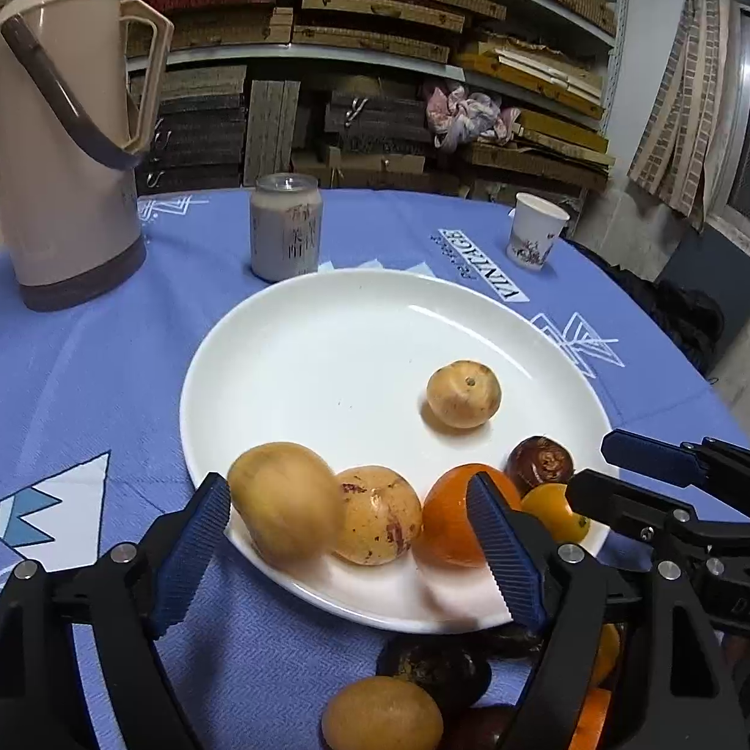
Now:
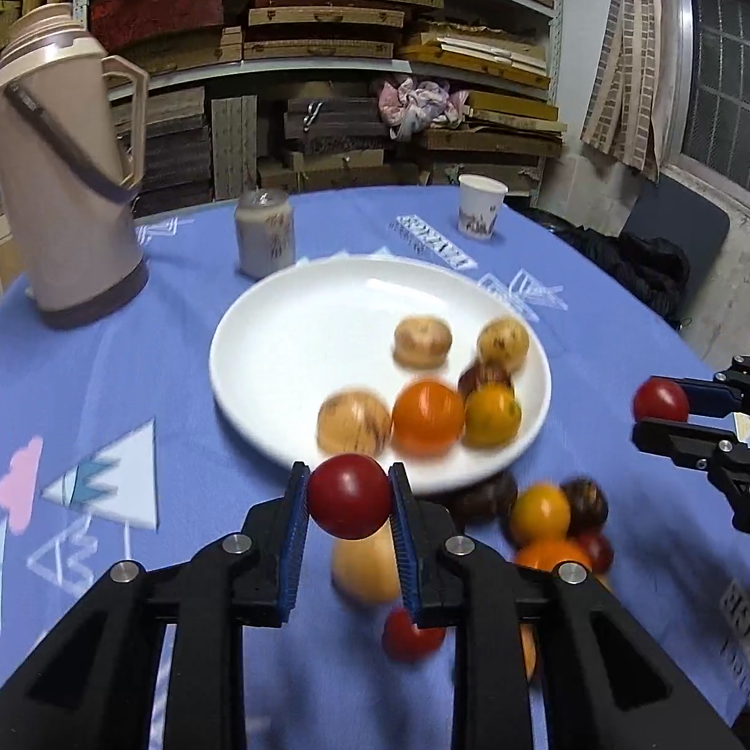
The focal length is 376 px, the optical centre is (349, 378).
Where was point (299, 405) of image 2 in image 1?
hidden
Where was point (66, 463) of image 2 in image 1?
[4, 487]
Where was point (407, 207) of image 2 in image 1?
[451, 220]
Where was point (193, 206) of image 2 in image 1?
[217, 188]
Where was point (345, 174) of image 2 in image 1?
[382, 177]
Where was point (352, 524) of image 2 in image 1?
moved
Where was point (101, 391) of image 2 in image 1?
[57, 399]
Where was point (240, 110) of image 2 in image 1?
[281, 95]
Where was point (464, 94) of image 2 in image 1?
[516, 112]
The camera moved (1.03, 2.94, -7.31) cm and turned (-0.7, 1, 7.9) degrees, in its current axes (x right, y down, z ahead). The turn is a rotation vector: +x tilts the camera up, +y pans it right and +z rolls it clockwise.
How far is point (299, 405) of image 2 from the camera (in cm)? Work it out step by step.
In image 1: hidden, so can't triangulate
Estimated depth ≈ 26.5 cm
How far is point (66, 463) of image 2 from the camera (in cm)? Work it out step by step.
In image 1: (4, 487)
Lens distortion: too large to triangulate
Estimated depth ≈ 22.2 cm
